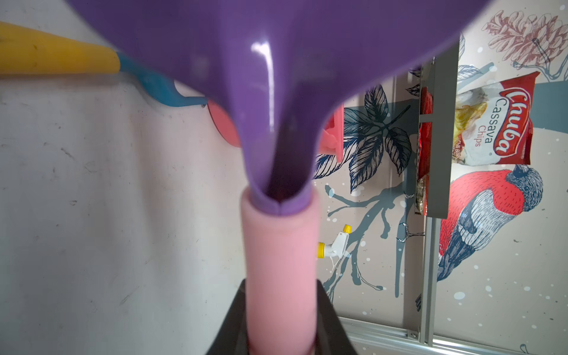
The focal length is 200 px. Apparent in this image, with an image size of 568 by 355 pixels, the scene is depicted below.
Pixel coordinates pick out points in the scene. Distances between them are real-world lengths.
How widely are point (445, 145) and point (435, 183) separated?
71 millimetres

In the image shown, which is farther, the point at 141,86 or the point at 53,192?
the point at 141,86

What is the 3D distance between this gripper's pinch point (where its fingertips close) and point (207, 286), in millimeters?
233

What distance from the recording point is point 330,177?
0.65 meters

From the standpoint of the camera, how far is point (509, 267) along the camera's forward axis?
0.53m

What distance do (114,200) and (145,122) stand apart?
72mm

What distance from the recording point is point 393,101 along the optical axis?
57.0cm

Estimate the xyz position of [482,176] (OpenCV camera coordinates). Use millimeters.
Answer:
(527, 2, 531)

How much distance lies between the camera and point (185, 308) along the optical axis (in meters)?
0.24

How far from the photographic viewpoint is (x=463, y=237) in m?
0.56

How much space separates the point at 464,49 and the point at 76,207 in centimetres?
77.4

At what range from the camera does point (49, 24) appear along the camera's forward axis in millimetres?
128

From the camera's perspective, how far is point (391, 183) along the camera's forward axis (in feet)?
1.98

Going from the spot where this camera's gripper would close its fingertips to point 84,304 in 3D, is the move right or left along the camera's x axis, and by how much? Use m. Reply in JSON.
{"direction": "left", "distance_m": 0.149}

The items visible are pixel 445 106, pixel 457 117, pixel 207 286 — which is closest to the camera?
pixel 207 286

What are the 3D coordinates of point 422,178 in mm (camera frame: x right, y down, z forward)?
(295, 7, 428)

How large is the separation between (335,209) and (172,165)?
1.790 feet

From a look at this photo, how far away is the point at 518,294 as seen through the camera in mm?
533

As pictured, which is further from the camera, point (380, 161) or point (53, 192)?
point (380, 161)

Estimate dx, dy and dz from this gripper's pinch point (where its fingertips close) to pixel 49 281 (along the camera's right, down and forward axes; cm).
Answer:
(-15.4, 1.3, 3.4)

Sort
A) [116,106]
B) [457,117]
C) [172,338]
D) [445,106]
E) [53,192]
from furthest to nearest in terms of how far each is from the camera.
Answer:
[457,117], [445,106], [172,338], [116,106], [53,192]

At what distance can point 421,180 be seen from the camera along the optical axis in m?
0.43

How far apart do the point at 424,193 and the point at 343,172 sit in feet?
0.81

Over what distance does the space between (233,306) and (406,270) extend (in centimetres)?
71.5

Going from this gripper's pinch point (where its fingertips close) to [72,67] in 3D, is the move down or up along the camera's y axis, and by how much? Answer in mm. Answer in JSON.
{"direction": "up", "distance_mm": 114}

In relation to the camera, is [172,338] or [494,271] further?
[494,271]

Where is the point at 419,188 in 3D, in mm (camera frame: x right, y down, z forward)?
(291, 26, 433)
